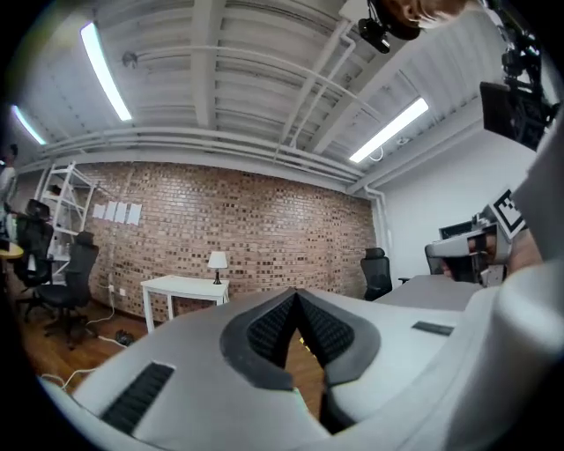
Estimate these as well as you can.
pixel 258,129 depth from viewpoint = 1.73 m
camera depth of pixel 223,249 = 1.57 m
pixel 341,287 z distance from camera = 2.04 m
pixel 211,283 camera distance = 1.28 m
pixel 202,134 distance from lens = 1.29 m
